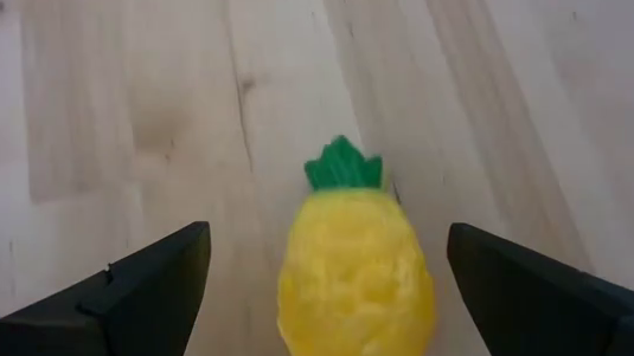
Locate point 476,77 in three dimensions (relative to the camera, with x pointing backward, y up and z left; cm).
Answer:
(-17.3, 4.5, -7.1)

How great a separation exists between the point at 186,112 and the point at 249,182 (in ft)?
0.135

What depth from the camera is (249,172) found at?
157 millimetres

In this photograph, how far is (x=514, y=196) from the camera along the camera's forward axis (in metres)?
0.162

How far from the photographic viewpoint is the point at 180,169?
0.156m

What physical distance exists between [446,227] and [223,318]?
94 mm

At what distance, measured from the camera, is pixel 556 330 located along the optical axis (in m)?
0.071

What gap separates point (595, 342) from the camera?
0.209 ft

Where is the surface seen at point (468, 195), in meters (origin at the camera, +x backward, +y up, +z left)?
(-0.160, -0.007, -0.062)

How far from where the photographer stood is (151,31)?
168 mm

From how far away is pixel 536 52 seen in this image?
0.579ft

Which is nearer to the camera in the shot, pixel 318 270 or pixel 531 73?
pixel 318 270

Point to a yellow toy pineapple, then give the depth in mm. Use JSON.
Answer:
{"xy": [354, 265], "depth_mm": 102}

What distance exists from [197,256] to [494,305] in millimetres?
70

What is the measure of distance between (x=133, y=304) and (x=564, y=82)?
190mm

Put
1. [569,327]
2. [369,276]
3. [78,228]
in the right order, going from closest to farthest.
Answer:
[569,327] < [369,276] < [78,228]

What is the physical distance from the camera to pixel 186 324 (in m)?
0.089

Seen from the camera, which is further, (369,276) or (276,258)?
(276,258)
